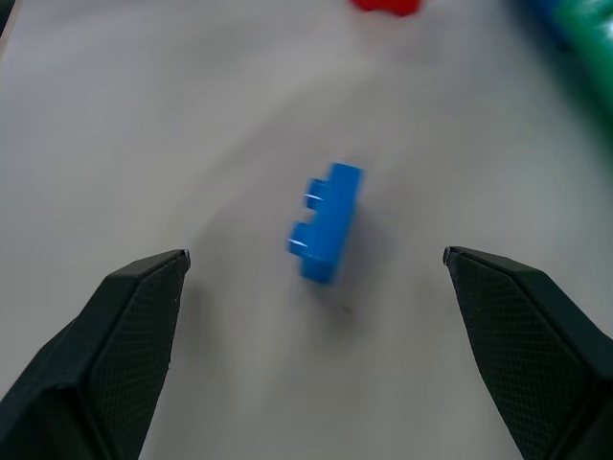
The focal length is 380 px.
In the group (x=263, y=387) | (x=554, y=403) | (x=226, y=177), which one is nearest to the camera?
(x=554, y=403)

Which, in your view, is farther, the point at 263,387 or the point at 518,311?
the point at 263,387

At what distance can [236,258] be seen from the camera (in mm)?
116

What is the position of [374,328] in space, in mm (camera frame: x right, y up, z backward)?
(20, -28, -106)

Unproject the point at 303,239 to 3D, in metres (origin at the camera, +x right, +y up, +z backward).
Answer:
(0.000, -0.003, -0.106)

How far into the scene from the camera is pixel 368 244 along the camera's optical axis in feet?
0.381

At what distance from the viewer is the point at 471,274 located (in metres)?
0.088

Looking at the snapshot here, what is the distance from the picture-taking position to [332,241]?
103 mm

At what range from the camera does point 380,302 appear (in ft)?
0.356

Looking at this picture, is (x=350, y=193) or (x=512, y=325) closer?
(x=512, y=325)

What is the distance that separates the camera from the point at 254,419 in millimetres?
95

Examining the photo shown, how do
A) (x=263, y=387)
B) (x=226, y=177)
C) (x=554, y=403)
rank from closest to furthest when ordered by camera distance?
(x=554, y=403), (x=263, y=387), (x=226, y=177)

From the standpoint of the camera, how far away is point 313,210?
4.82 inches

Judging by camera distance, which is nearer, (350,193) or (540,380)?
(540,380)

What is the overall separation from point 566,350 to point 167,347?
0.076 m

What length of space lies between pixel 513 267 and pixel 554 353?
20 mm

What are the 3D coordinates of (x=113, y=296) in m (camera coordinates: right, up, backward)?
(-0.034, -0.012, -0.068)

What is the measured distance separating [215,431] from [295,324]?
3.4 cm

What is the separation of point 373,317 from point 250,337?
35mm

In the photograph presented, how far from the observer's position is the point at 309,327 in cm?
10.7

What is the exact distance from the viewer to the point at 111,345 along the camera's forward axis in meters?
0.060

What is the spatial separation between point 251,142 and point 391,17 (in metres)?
0.095

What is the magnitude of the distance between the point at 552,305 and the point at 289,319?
0.213ft
